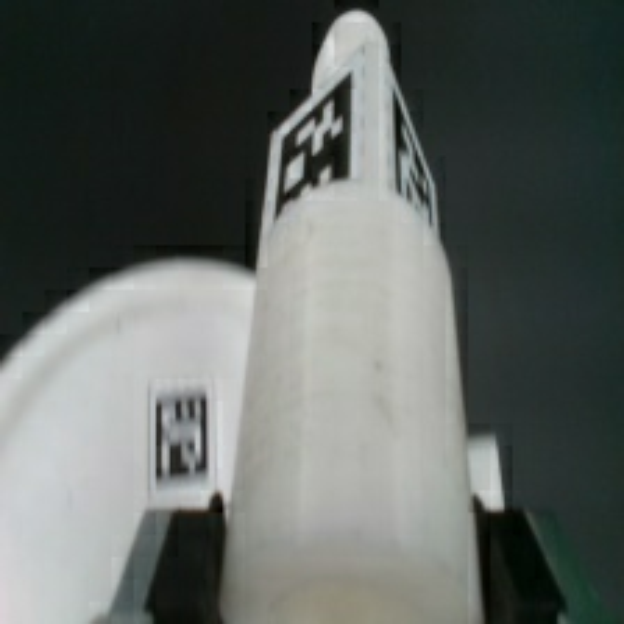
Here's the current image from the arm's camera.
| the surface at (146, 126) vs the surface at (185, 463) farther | surface at (146, 126) |
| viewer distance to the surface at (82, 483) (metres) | 0.166 |
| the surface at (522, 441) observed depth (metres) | 0.208 |
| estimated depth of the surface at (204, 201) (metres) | 0.199 |
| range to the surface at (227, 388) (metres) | 0.182 |
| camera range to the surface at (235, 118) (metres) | 0.209 |
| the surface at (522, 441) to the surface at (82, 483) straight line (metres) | 0.190 |
